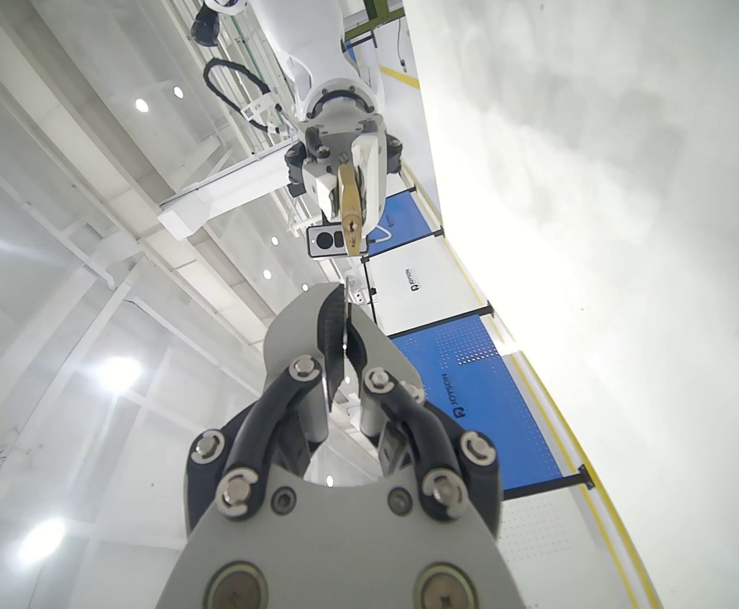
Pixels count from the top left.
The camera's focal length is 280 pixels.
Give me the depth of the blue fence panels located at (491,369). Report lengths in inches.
roughly 86.1 inches
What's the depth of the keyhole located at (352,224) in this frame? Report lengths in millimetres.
roughly 162 millimetres
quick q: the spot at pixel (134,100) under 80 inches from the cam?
nope
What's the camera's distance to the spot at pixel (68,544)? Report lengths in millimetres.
roughly 1718 millimetres
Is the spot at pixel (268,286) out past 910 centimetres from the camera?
nope
